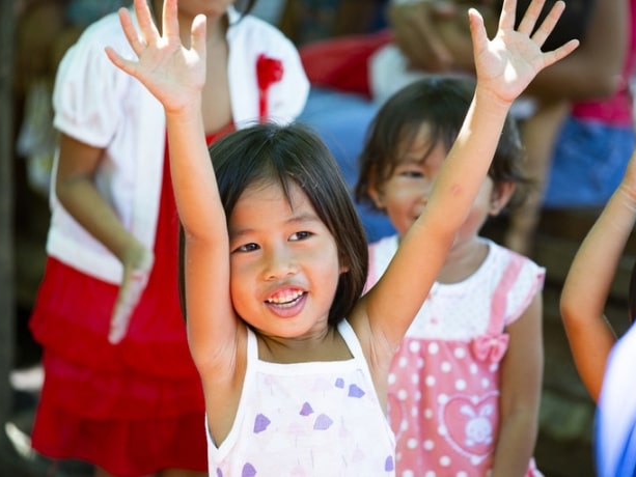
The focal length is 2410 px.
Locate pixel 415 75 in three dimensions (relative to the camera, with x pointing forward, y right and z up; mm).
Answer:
(7533, 305, 510)

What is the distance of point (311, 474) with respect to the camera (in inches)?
145

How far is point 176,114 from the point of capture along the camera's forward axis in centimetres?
342

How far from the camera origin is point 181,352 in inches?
202

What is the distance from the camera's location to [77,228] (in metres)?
5.17

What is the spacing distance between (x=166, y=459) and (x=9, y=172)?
94.2 inches

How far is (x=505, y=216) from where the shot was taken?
788 centimetres

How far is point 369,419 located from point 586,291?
0.40 metres

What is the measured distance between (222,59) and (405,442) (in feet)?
3.36

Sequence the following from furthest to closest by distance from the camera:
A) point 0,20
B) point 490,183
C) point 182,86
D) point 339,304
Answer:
point 0,20
point 490,183
point 339,304
point 182,86

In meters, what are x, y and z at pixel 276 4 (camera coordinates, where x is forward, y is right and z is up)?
(9.98, -0.17, 0.97)

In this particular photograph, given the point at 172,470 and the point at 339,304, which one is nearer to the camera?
the point at 339,304

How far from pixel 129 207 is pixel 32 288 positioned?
5.90 meters

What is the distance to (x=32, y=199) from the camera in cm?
1152

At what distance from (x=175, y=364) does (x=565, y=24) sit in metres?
2.27

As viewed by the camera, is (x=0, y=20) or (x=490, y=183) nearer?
(x=490, y=183)

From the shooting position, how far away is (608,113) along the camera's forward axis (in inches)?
310

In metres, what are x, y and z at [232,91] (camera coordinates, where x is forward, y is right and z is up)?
(5.10, -0.18, 0.31)

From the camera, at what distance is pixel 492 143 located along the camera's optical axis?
3651mm

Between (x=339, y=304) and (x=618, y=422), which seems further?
(x=339, y=304)

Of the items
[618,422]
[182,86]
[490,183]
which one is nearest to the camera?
[618,422]

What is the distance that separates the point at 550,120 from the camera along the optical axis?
7.37m

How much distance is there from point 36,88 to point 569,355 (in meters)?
3.84
